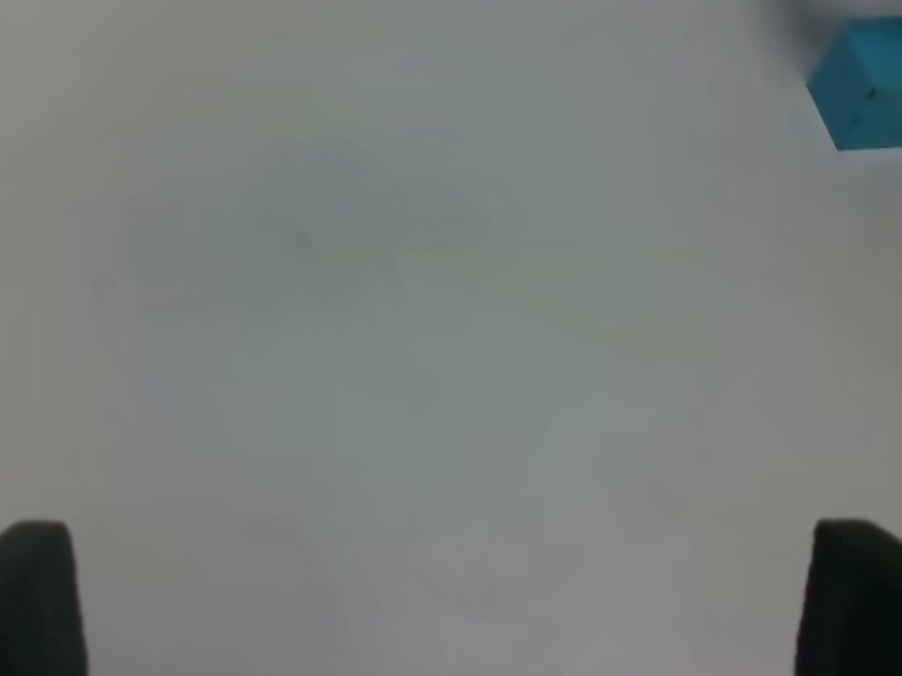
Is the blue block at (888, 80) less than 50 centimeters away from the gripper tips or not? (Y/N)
Y
